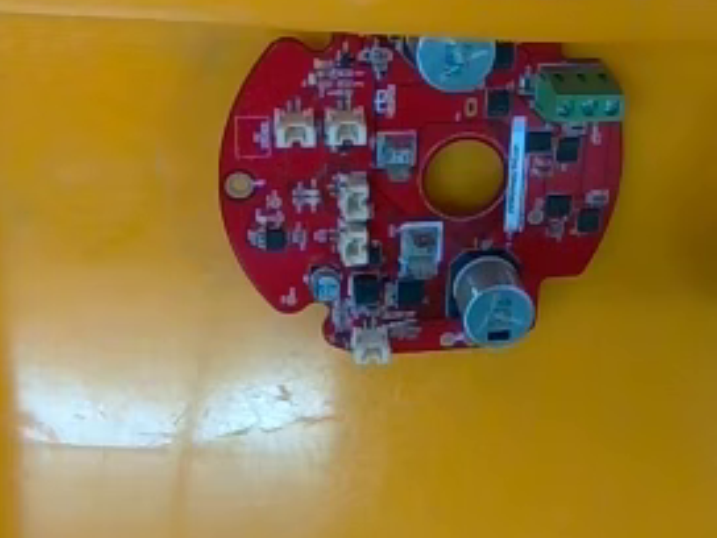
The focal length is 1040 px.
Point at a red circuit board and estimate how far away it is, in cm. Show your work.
Pixel: (286, 225)
Endpoints: (221, 191), (613, 208)
Size in the image = √((613 - 221)² + (208 - 191)²) = 392 px
Physical size ≈ 9.1 cm
Depth = focal length × physical size / size in the image = 1040 × 9.1 / 392 = 24.1 cm
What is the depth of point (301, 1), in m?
0.160
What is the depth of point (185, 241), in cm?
25.0
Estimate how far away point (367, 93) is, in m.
0.223
